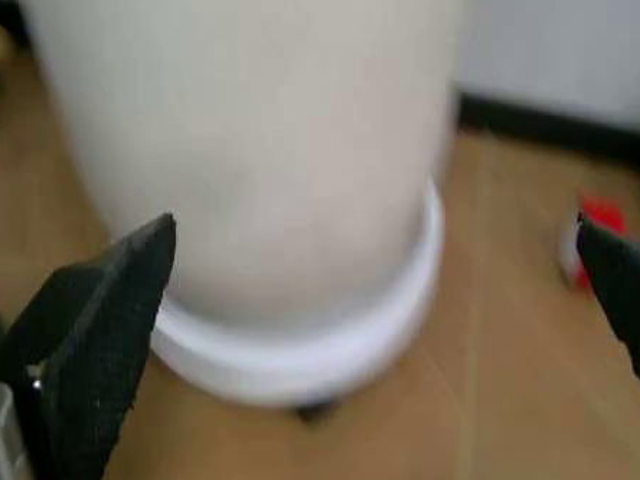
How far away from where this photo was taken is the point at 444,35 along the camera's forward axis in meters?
0.270

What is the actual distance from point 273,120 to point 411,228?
129mm

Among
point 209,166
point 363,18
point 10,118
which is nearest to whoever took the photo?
point 363,18

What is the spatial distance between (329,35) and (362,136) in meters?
0.054

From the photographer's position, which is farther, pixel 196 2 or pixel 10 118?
pixel 10 118

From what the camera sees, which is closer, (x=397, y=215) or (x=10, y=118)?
(x=397, y=215)

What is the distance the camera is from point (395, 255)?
35.7 centimetres

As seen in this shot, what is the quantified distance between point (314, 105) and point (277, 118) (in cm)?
2.4

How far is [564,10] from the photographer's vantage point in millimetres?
675

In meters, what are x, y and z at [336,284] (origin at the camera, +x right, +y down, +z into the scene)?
(0.013, 0.026, 0.358)

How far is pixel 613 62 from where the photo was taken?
682 mm

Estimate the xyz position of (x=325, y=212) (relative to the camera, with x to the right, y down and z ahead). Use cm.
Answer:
(0.4, -1.4, 31.8)

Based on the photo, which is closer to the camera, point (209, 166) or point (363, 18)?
point (363, 18)

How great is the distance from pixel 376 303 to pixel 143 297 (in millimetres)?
292

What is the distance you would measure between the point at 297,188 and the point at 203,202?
0.071 metres

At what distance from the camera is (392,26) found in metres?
0.257

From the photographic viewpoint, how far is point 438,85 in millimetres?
289

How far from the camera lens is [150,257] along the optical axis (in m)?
0.105

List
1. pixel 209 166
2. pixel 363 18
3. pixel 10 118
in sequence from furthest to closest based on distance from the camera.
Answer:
pixel 10 118, pixel 209 166, pixel 363 18

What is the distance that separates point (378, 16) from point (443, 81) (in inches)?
2.46

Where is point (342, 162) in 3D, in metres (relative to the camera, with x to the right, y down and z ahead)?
(0.014, -0.037, 0.298)

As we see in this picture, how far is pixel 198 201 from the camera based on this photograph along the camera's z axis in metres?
0.330

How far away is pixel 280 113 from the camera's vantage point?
0.920ft
